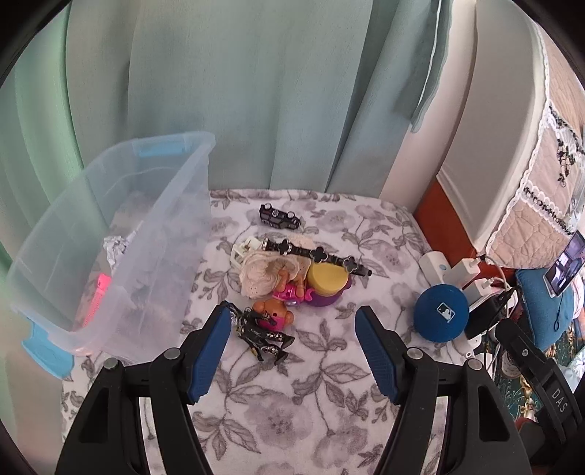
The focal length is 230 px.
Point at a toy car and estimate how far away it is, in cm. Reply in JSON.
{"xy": [280, 218], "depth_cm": 35.4}
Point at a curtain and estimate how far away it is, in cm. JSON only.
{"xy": [256, 91], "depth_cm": 27.1}
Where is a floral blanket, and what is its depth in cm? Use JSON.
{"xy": [293, 402], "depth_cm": 20.4}
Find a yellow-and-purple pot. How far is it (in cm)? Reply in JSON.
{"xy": [327, 287], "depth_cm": 24.0}
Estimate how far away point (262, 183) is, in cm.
40.7
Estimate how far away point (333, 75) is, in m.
0.230
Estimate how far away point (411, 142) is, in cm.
35.2
